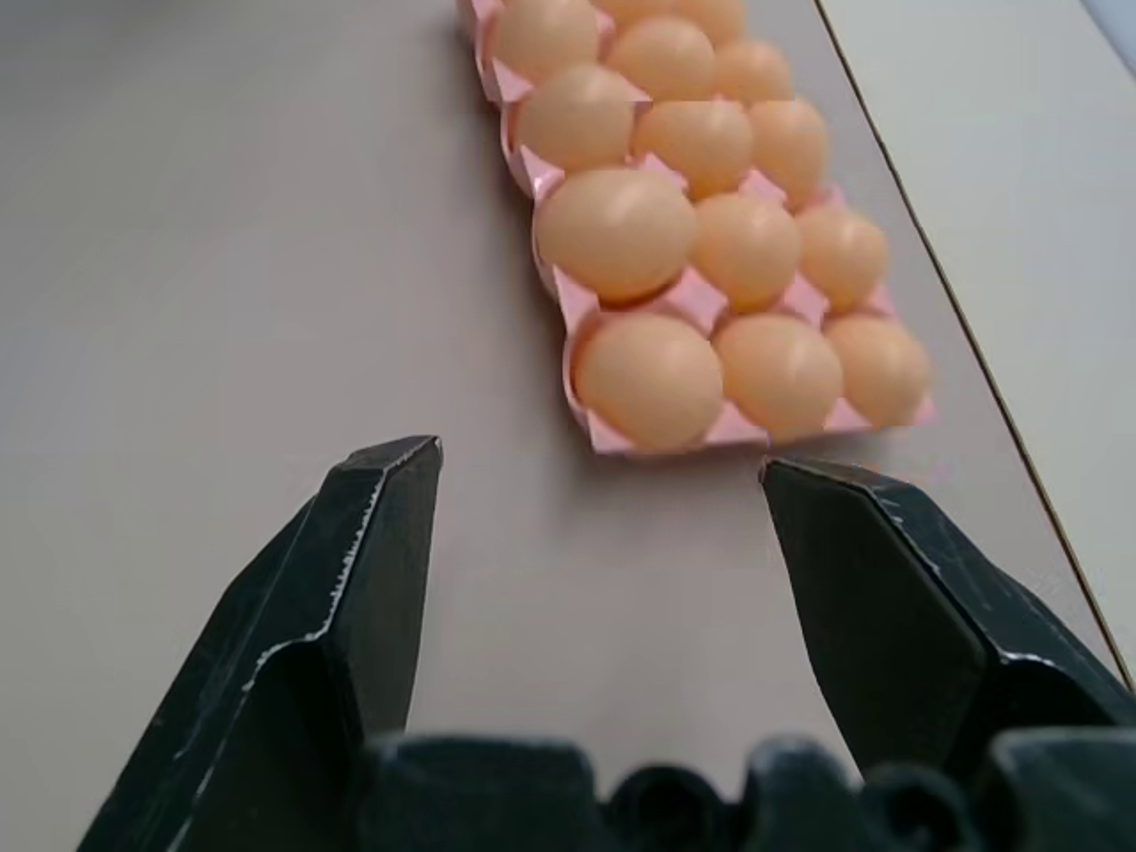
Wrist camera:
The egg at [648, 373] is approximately 4.2 cm in width.
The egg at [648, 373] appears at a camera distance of 19.1 cm.
